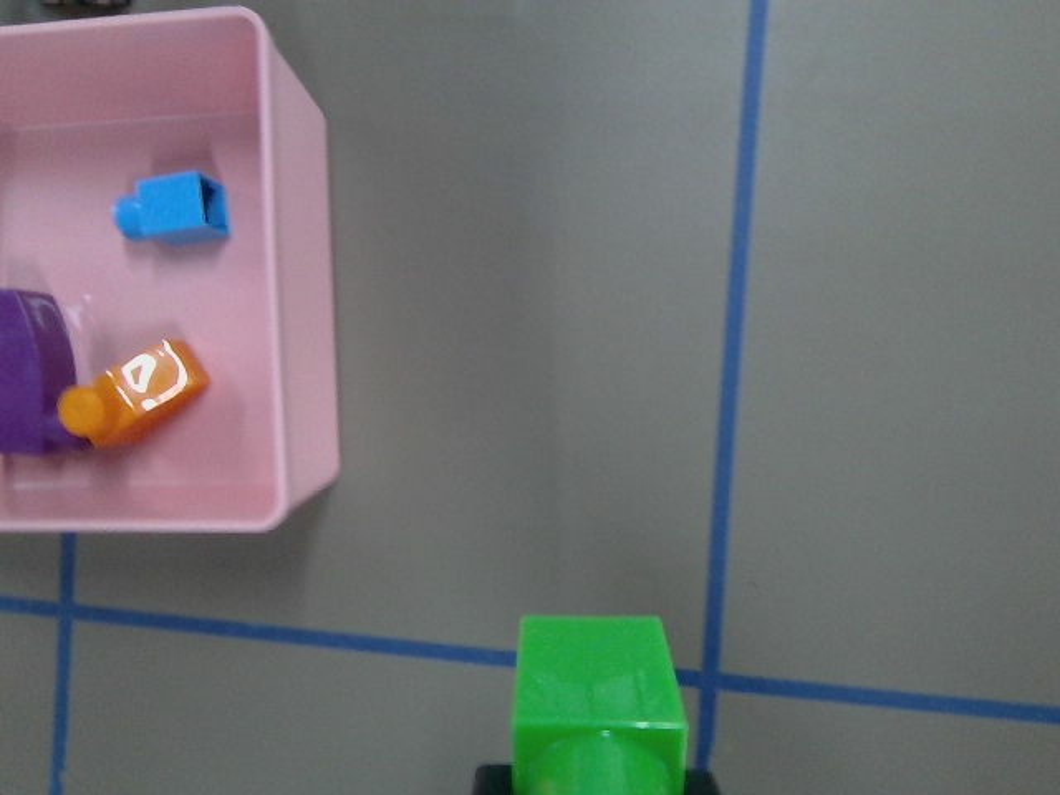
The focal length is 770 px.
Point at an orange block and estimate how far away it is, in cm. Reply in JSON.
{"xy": [144, 390], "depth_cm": 43.9}
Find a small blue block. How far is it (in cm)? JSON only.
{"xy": [174, 207], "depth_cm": 43.1}
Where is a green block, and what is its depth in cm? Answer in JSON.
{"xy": [598, 721], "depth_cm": 15.4}
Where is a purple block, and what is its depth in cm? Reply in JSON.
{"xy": [35, 343], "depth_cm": 44.5}
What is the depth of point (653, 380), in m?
0.44
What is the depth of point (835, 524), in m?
0.43
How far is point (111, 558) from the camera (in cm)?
47.2
